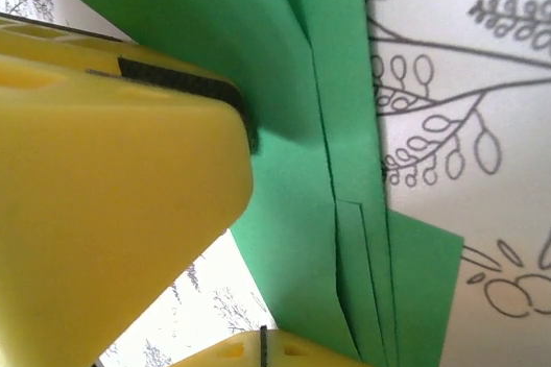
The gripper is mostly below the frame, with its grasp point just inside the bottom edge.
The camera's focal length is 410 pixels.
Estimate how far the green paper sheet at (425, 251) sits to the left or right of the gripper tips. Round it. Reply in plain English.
Maybe 2 centimetres right.
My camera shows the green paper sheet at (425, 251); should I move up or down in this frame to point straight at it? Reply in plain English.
Looks like up.
